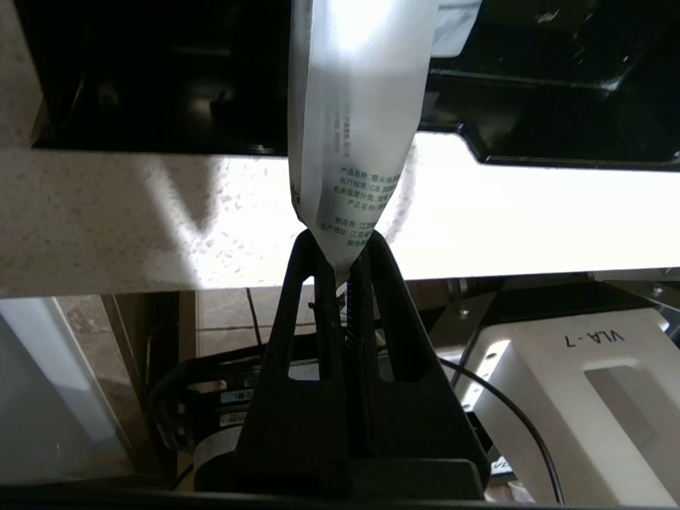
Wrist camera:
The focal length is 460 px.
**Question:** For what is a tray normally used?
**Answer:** Holding or carrying items.

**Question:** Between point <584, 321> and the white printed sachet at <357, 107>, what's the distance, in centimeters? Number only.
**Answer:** 46.4

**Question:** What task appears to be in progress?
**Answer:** Picking up or placing a packet.

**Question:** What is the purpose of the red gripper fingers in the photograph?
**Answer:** The gripper fingers are black, and they grasp objects.

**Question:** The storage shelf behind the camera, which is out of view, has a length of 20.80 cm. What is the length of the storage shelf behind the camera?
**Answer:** The storage shelf behind the camera is 20.80 cm long.

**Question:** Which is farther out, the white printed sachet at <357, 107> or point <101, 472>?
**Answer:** point <101, 472>

